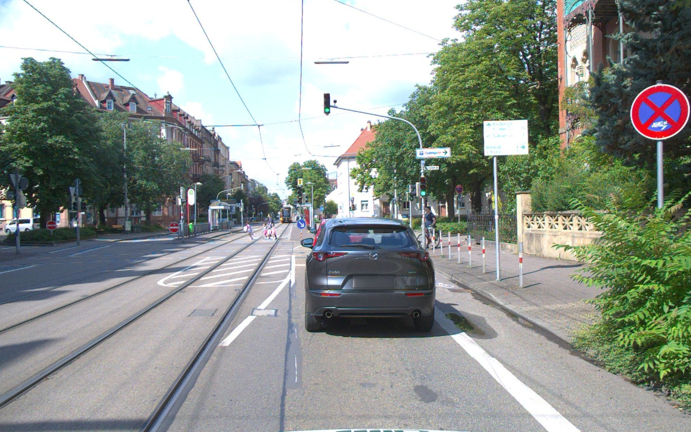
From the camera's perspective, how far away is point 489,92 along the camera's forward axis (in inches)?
1254

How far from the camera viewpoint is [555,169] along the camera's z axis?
20.1 metres

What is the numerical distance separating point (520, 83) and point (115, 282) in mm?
25278

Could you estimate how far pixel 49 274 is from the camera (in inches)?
713

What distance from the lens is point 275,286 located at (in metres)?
13.0

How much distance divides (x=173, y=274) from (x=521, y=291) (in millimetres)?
9638

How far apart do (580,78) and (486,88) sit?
4.70 metres

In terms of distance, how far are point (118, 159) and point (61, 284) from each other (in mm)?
39143

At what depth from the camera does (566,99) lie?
25.0 metres

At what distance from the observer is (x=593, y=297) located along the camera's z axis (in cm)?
627

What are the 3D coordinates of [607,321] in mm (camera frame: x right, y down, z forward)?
(2952, 1135, 6573)

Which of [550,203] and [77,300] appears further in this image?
[550,203]

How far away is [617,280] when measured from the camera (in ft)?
19.4

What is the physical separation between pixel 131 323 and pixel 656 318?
6.96 metres

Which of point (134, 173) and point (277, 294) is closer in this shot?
point (277, 294)

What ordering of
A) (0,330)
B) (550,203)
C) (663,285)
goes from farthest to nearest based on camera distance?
(550,203), (0,330), (663,285)

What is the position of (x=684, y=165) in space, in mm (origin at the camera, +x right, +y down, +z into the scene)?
(7991, -1130, 13713)

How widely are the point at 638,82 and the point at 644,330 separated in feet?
25.4

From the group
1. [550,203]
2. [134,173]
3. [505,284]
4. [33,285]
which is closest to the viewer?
[505,284]

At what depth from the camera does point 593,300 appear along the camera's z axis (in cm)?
628

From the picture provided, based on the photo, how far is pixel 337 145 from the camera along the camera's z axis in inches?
2357

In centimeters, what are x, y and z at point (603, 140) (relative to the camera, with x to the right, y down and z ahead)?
(501, -139, 1134)

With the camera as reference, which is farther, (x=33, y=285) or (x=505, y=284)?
(x=33, y=285)
